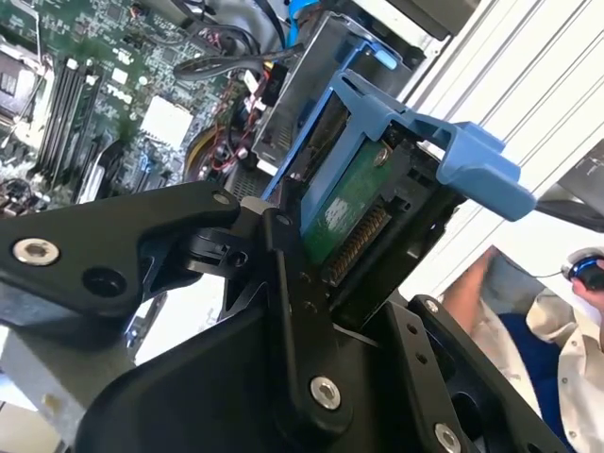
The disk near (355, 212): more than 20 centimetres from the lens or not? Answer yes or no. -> no
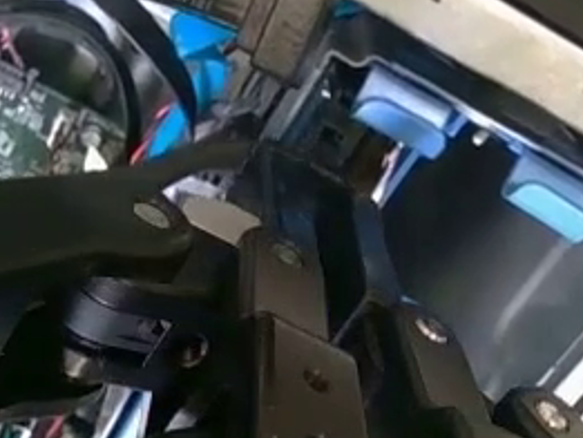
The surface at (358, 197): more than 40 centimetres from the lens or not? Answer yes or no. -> no
